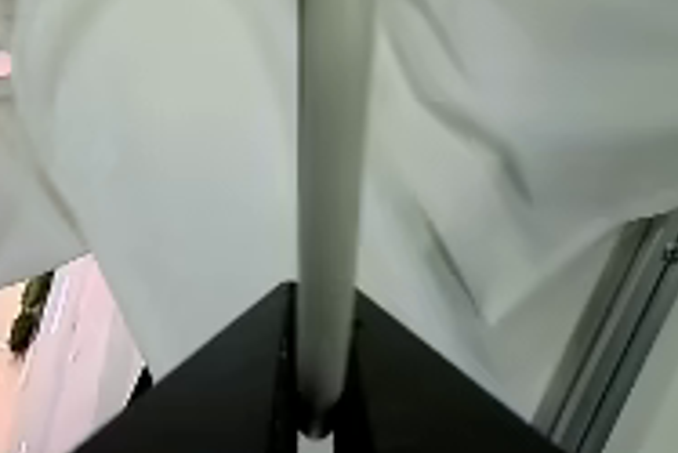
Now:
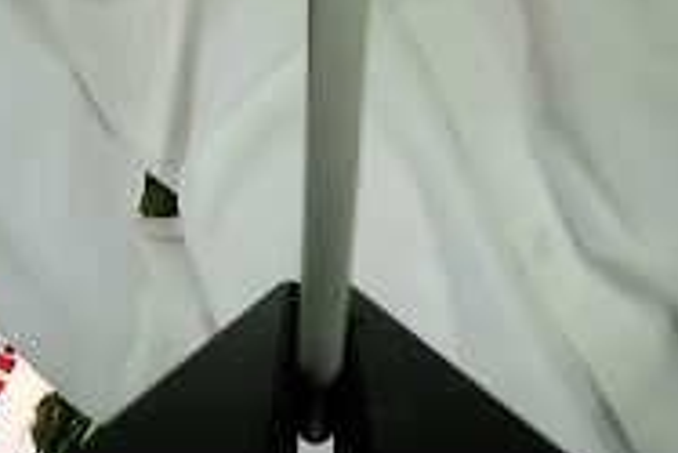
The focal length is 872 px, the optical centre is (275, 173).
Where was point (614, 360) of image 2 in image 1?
[448, 200]
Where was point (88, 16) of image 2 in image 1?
out of view
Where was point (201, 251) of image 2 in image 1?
[31, 110]
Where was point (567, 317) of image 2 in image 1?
[403, 160]
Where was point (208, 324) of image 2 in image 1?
[44, 183]
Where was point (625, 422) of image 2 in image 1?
[458, 257]
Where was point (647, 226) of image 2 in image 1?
[480, 68]
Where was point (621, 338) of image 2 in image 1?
[455, 179]
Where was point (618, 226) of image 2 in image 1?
[452, 69]
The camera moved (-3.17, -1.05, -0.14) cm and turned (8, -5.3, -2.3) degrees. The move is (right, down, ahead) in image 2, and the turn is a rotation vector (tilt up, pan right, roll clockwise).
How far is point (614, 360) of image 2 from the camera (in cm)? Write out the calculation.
In image 1: (448, 200)
Lens distortion: small
With the camera's turn undone = (448, 200) rotated by (-8, 5.3, 2.3) degrees = (533, 334)
Parallax in x = 533 − 614 = -81 px
Pixels from centre = 533 − 275 = 258 px
Depth = (focal length × move right − pixels from centre × move ahead) / parallax = (872 × (-3.17) − 258 × (-0.14)) / (-81) = (-2764.24 − (-36.12)) / (-81) = -2728.12 / (-81) = 33.7 cm
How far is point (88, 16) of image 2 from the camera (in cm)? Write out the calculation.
In image 1: out of view, so can't triangulate
Depth ≈ 33.8 cm
